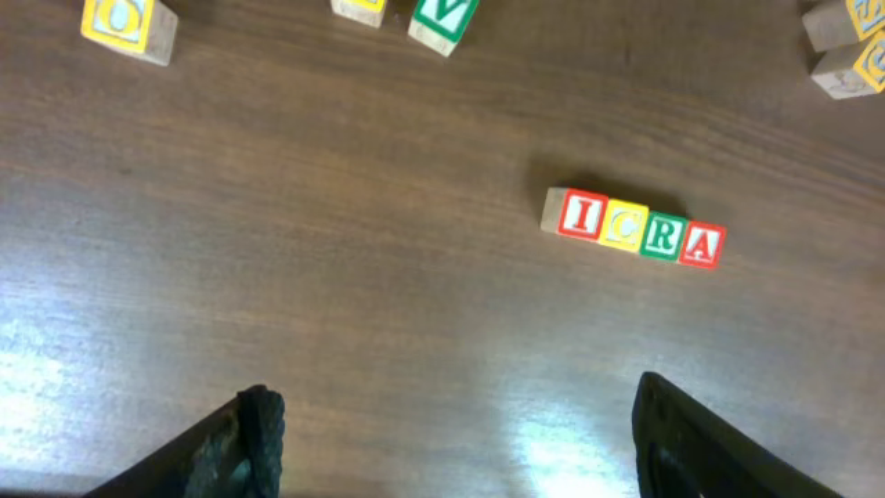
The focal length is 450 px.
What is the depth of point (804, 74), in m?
0.328
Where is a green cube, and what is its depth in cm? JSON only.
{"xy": [665, 233], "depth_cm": 29.9}
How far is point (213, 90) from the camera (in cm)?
26.9
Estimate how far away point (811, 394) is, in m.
0.378
